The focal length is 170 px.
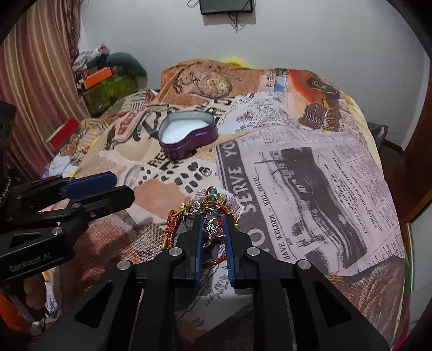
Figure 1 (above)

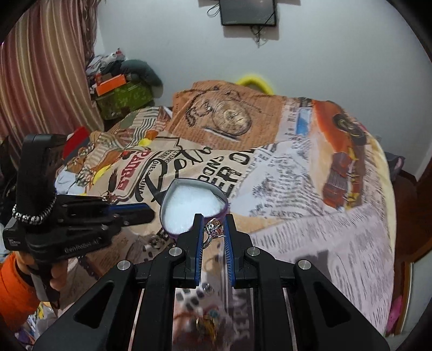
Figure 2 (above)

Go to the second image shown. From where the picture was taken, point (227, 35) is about 91.7 cm away.
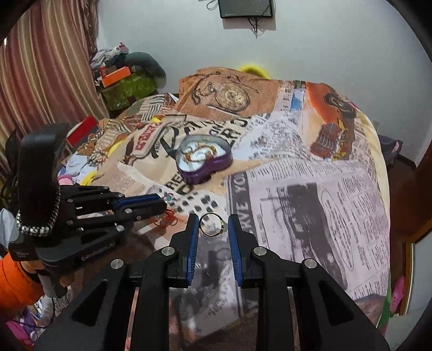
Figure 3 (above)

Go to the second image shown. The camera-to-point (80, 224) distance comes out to 11.1 cm.
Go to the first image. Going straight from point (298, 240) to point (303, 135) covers 18.4 cm.
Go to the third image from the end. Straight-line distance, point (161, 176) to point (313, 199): 17.5 cm.
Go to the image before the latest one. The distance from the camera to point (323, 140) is 40.3 cm.
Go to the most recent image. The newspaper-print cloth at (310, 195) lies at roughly 21.6 cm from the camera.
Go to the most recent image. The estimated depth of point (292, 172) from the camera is 23.5 cm.
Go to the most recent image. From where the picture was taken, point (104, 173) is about 38.6 cm away.
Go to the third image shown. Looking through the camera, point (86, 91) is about 120.1 cm away.
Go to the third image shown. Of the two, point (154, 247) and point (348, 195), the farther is point (348, 195).
